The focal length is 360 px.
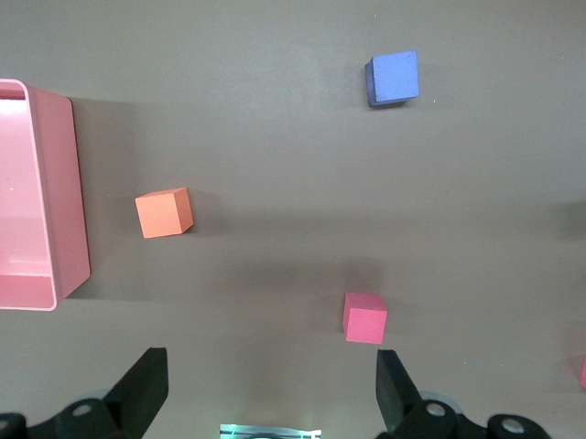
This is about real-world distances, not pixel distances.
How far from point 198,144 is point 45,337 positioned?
0.47 meters

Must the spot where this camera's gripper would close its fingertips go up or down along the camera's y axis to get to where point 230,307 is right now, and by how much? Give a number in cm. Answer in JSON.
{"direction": "down", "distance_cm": 8.7}

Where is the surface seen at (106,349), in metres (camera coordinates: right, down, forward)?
(-0.350, 0.234, 0.652)

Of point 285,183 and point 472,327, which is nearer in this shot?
point 285,183

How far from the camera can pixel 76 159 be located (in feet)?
1.85

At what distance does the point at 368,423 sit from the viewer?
2.226 ft

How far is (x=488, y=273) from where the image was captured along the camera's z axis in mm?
599

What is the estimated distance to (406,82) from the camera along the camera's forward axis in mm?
472

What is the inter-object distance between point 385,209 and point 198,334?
0.40m

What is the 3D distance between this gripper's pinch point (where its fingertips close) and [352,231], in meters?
0.44

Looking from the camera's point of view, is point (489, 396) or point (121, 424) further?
point (489, 396)

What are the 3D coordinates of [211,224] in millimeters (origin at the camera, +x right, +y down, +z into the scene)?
(-139, 2, 589)

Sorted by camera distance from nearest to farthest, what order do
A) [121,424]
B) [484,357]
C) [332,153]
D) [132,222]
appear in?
[121,424]
[332,153]
[132,222]
[484,357]

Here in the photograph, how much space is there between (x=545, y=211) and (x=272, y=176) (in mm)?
446

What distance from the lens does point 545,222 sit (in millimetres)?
576

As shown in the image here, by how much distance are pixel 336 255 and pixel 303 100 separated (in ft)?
0.84

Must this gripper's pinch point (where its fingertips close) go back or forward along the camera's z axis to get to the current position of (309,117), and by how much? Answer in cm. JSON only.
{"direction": "forward", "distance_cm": 37.9}

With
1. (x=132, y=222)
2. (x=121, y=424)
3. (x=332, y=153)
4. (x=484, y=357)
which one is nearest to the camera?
(x=121, y=424)

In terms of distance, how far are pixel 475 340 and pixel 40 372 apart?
2.658ft

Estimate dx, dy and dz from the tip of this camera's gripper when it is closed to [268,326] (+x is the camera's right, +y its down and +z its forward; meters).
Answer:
(-0.038, 0.121, 0.468)

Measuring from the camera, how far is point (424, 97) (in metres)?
0.53

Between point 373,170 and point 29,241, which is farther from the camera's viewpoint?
point 29,241

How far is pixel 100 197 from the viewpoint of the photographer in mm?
582

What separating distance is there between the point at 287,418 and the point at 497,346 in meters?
0.41

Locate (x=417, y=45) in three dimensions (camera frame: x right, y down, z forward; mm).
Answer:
(179, -261, 515)

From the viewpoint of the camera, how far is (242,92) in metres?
0.54

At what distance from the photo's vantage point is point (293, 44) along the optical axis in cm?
51.9
